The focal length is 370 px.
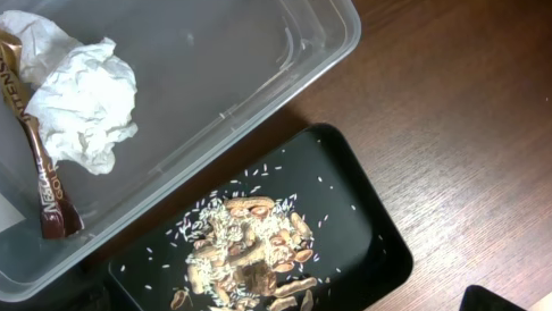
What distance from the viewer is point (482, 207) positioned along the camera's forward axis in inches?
16.26

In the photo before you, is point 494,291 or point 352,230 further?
point 494,291

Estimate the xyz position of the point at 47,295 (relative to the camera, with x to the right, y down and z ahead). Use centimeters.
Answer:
(-22.3, 13.7, 35.5)

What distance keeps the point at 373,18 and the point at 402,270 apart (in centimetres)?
26.0

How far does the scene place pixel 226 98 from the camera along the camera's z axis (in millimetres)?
353

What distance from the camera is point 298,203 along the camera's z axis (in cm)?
37.6

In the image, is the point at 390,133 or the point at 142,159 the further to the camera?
the point at 390,133

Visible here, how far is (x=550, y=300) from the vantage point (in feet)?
1.467

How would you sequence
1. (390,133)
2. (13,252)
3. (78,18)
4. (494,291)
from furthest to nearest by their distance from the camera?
(494,291) → (390,133) → (78,18) → (13,252)

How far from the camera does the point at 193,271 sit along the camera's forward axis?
37.1 centimetres

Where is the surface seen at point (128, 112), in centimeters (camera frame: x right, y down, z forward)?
(-12.4, -3.6, 31.3)

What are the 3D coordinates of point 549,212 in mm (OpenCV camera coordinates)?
(325, 68, 427)

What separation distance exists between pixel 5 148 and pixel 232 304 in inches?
10.25

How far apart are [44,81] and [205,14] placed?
0.477 feet

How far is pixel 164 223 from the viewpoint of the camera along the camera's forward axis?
35.9cm

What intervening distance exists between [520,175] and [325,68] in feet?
0.986

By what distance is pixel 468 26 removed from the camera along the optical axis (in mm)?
383

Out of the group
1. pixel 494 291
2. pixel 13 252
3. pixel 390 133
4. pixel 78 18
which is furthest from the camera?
pixel 494 291

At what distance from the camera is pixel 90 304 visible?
0.281 ft

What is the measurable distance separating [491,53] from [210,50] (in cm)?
29.4

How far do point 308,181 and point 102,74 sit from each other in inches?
8.20

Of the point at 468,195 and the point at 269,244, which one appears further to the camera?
the point at 468,195

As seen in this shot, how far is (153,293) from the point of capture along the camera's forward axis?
369mm
